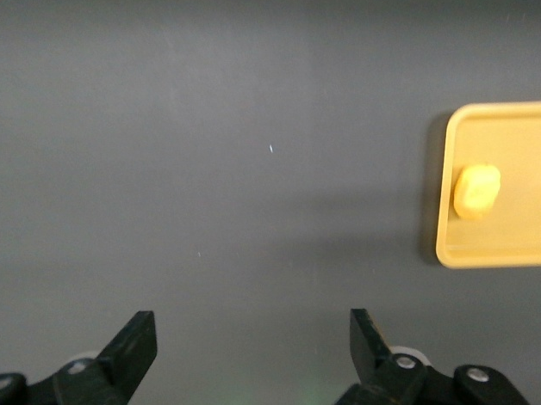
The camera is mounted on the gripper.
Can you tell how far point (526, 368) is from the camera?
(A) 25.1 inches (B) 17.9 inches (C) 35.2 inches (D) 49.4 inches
(A) 25.1 inches
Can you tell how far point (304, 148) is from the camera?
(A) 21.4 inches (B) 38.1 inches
(A) 21.4 inches
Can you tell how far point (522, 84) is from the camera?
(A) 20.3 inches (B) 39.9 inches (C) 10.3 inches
(A) 20.3 inches
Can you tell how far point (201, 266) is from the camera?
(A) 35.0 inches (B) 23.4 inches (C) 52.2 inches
(B) 23.4 inches
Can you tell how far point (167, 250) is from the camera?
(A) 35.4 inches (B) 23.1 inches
(B) 23.1 inches
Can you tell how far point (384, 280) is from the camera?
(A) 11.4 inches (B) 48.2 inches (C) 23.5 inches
(C) 23.5 inches
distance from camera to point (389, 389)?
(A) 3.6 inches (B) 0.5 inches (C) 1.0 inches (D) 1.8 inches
(A) 3.6 inches
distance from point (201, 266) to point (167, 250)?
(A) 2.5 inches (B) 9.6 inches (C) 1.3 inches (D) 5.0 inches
(A) 2.5 inches
